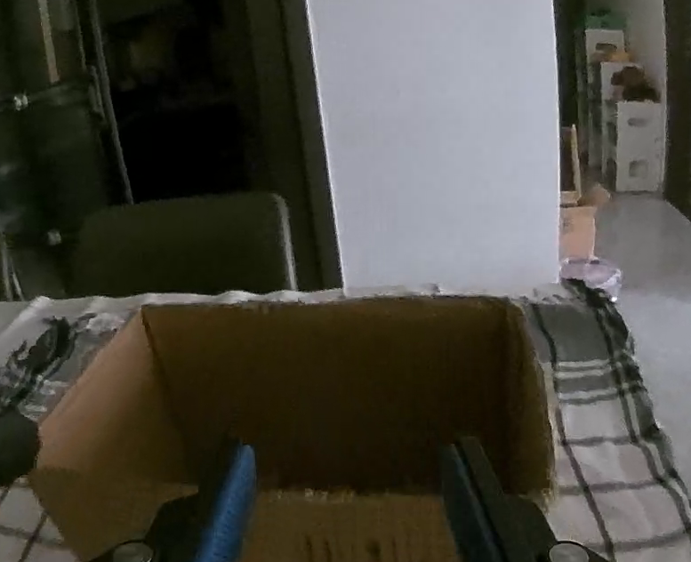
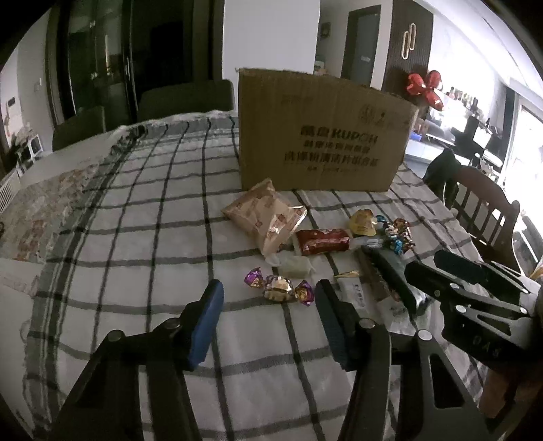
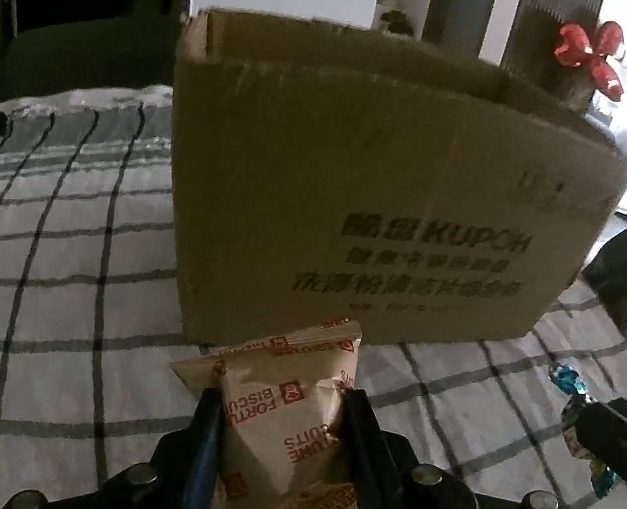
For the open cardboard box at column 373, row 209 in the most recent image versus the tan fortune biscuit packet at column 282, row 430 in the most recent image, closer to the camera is the tan fortune biscuit packet.
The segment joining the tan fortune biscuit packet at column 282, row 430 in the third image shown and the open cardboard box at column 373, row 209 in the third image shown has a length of 0.3 feet.
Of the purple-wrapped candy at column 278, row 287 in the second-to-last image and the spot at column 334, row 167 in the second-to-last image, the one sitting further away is the spot at column 334, row 167 in the second-to-last image.
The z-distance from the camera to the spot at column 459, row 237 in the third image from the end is 4.7 feet.
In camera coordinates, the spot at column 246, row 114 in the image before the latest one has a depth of 0.6 feet.
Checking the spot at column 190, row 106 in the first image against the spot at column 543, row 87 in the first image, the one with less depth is the spot at column 543, row 87 in the first image.
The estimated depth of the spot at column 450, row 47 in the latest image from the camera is 8.9 feet.
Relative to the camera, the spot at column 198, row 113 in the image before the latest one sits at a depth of 1.8 feet.
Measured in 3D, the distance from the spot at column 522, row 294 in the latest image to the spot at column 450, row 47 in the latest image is 10.4 feet.
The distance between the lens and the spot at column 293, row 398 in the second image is 0.4 feet.
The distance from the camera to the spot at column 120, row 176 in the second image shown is 1.0 feet.
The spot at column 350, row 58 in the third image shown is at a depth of 0.8 feet.
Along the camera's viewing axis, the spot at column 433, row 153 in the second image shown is 6.4 feet out.
